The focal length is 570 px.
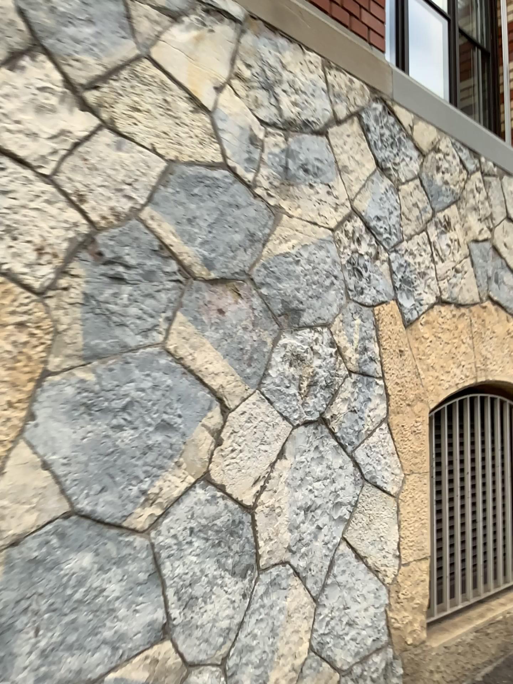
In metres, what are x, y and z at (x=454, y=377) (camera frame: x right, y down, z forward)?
(0.94, 0.20, 2.69)

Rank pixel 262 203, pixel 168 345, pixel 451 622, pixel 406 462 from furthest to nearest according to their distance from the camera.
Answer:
pixel 451 622 > pixel 406 462 > pixel 262 203 > pixel 168 345

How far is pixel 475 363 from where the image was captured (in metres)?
2.79

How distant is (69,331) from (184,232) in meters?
0.47

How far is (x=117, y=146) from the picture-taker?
1.55 m

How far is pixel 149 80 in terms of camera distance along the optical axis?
164 cm

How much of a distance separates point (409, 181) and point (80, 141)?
5.17 ft

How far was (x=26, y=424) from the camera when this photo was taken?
1332mm

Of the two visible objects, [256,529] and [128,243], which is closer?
[128,243]

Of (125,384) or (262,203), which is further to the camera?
(262,203)

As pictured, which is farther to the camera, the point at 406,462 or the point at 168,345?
the point at 406,462

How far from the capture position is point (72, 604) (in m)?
1.38

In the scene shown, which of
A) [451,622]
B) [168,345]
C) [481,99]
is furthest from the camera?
[481,99]

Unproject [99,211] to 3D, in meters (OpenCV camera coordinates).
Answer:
(-0.41, -0.32, 1.50)

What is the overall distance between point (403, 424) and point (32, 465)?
1572 mm

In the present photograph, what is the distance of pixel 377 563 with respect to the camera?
7.18ft

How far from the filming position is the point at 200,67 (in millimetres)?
1763

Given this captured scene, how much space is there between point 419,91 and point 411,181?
0.50 m

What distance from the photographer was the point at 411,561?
2396 mm

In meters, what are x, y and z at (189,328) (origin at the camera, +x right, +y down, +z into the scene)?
(-0.19, -0.02, 1.69)

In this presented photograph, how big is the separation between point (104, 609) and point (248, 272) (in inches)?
41.3

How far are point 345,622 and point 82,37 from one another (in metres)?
2.05

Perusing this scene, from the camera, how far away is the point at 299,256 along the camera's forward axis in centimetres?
202
